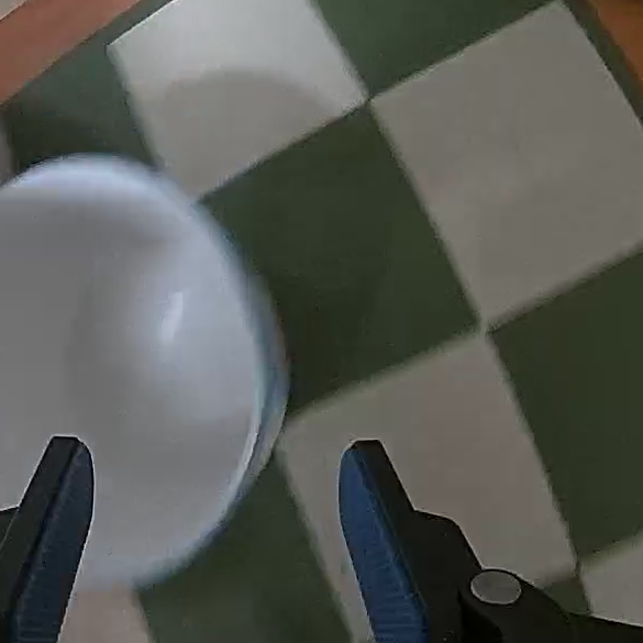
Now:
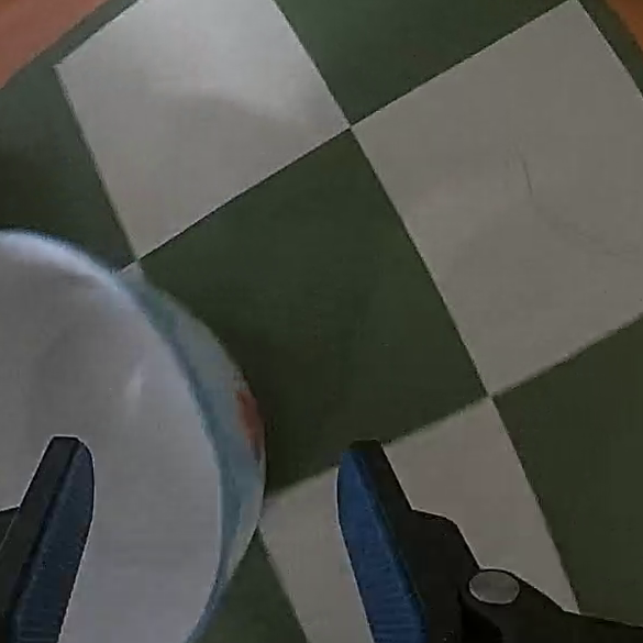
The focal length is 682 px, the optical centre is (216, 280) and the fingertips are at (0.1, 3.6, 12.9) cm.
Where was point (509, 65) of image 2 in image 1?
[505, 53]
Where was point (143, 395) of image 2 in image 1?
[179, 328]
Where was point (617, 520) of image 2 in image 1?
[599, 446]
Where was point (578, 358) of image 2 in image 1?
[562, 299]
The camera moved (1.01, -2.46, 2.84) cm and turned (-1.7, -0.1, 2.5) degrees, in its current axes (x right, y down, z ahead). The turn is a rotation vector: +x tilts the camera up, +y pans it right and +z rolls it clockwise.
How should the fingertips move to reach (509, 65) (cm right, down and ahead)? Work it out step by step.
Same point in image 1: (505, 53)
Lens distortion: too large to triangulate
Depth by eye: about 16.3 cm
Right of the camera: about 7.8 cm
Down from the camera: about -5.7 cm
Offset = (right, down, depth) - fingertips = (7.8, -5.7, 16.3) - (0.1, 3.6, 12.9) = (7.7, -9.3, 3.4) cm
Would closing now pinch that exact spot? no
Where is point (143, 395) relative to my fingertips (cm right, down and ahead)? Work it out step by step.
Same point in image 1: (179, 328)
Lens distortion: small
Without the rotation = (179, 328) rotated by (1.7, 0.1, -2.5) degrees = (182, 309)
Disparity in y = 309 - 395 = -86 px
Pixels from centre = 309 - 280 = 29 px
Depth = (focal length * move down - pixels from centre * move ahead) / disparity = (682 * (-2.46) - 29 * 2.84) / (-86) = (-1677.72 - 82.36) / (-86) = -1760.08 / (-86) = 20.5 cm
Right of the camera = (x - centre x) * depth / focal length = (143 - 216) * 20.5 / 682 = -2.2 cm
Down from the camera = (y - centre y) * depth / focal length = (395 - 280) * 20.5 / 682 = 3.5 cm
Offset = (right, down, depth) - fingertips = (-2.2, 3.5, 20.5) - (0.1, 3.6, 12.9) = (-2.3, -0.1, 7.6) cm
Would closing now pinch that exact spot? no
